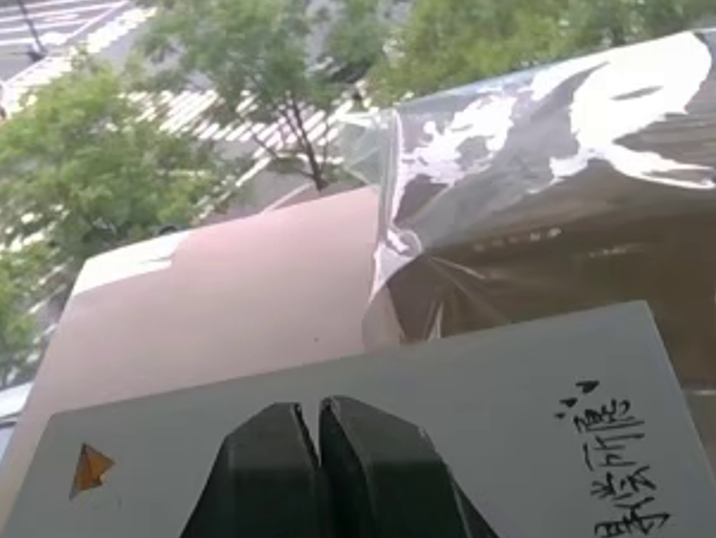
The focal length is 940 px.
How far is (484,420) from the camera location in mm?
129

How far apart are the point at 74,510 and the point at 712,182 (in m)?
0.194

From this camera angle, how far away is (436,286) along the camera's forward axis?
29.2 centimetres

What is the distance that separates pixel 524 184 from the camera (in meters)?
0.289

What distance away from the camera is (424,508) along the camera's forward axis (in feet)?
0.239

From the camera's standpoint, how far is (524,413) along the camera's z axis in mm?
128

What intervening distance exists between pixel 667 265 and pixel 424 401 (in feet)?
0.508

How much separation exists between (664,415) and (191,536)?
0.237 ft

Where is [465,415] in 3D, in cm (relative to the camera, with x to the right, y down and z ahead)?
(1.4, 2.0, 13.0)

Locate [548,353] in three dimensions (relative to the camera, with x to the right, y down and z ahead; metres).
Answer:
(0.026, 0.012, 0.136)

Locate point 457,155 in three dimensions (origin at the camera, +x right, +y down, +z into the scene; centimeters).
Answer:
(3.2, -3.6, 32.6)

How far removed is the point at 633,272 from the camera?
0.272 m

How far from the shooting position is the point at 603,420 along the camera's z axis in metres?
0.124

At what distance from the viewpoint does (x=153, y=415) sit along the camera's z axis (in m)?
0.147

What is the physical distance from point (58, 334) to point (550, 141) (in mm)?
311

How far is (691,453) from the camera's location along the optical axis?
116 mm
